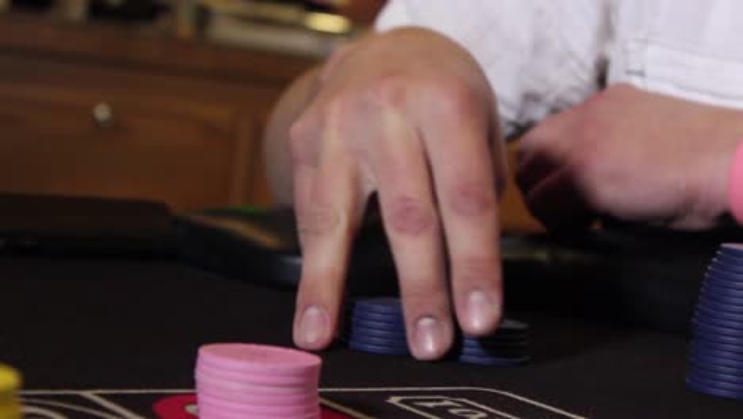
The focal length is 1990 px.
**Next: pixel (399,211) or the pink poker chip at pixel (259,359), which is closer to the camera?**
The pink poker chip at pixel (259,359), it seems.

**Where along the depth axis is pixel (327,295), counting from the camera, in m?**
The depth is 0.790 m.

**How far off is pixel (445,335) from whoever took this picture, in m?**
0.774 m from the camera.

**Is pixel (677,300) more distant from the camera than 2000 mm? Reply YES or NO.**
NO

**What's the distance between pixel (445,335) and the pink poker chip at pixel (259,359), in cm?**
My estimate is 15.4 cm.

